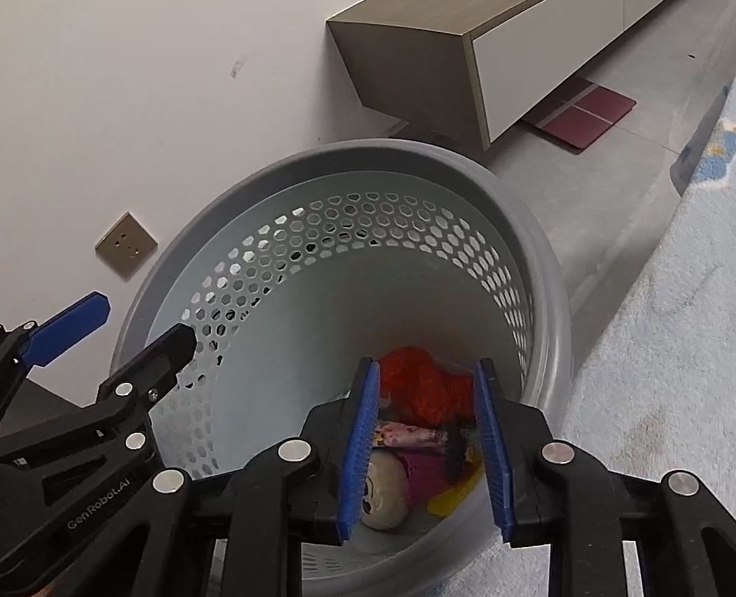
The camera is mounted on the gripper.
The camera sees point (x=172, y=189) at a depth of 24.9 inches.
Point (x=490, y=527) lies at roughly 4.8 inches from the camera.
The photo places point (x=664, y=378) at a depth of 5.3 inches.
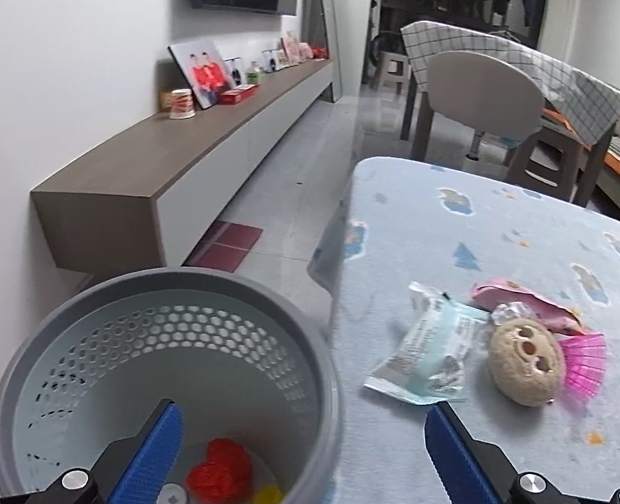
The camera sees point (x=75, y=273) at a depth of 31.7 inches.
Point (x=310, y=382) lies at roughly 10.2 inches from the camera.
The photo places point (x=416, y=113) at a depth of 114.5 inches.
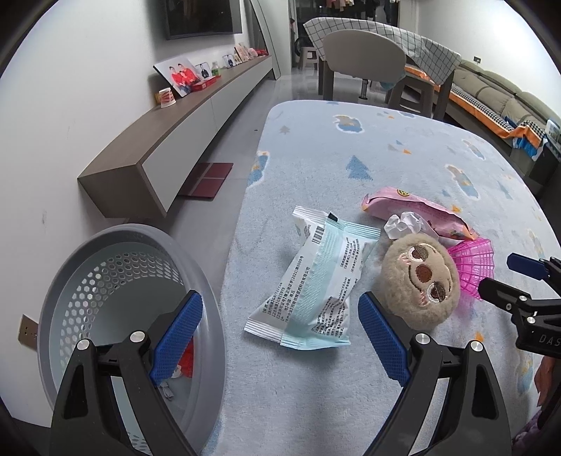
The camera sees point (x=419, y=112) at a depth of 43.3 inches.
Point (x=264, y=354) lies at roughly 5.4 inches from the camera.
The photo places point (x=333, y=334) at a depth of 5.1 inches.
